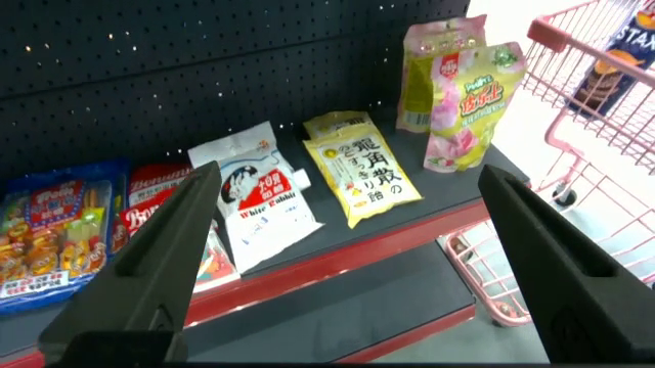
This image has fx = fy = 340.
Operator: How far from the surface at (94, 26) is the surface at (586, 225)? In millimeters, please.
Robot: 1455 mm
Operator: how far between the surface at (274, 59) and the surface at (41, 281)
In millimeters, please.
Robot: 446 mm
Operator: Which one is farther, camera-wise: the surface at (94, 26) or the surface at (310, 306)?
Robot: The surface at (310, 306)
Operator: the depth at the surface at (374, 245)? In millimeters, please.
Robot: 508 mm
